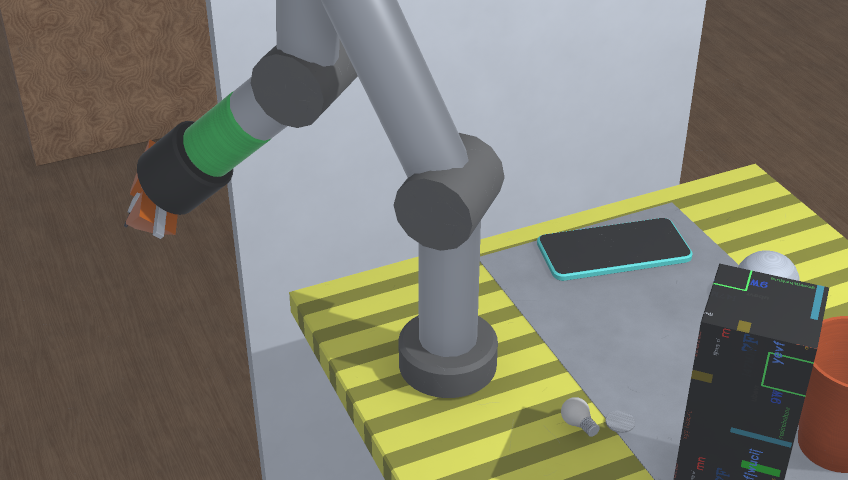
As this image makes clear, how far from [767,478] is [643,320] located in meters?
0.262

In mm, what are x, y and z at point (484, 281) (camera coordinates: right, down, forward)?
(59, 40, 1194)

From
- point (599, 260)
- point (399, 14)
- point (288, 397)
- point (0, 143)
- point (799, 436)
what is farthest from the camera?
point (0, 143)

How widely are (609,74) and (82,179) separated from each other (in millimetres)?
1516

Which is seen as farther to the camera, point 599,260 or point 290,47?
point 599,260

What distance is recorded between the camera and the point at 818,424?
97.2 cm

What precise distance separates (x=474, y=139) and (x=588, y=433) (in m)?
0.259

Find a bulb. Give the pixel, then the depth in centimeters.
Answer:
[579,415], 102.2 centimeters

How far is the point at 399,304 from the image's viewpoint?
116.6cm

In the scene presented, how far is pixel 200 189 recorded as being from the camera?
1.078m

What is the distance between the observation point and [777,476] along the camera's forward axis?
0.904 m

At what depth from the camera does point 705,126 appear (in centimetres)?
275.1

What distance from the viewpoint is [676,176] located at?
5.011 feet

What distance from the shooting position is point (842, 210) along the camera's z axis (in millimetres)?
2491

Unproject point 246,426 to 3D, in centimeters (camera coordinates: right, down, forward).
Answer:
(-28.9, 30.4, 201.0)

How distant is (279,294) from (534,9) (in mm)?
416

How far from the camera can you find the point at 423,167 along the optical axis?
3.111ft

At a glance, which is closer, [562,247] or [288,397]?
[562,247]
